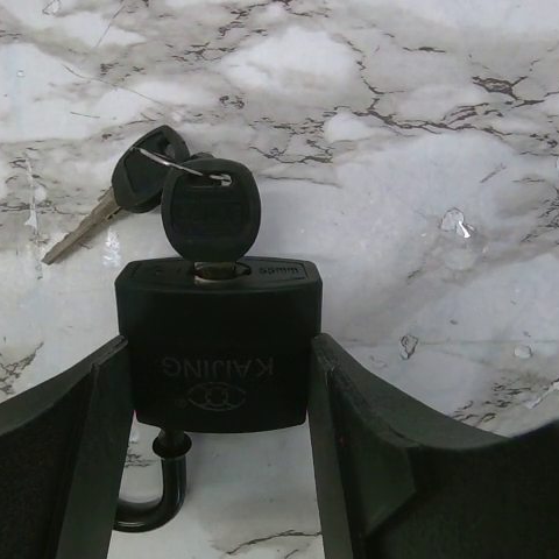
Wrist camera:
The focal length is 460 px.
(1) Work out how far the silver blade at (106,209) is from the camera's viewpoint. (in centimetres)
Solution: 15.6
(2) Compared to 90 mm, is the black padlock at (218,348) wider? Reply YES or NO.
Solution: NO
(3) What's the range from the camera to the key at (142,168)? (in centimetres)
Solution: 13.9
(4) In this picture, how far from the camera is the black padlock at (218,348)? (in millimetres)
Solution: 125
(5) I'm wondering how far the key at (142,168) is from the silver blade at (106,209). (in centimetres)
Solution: 2.6
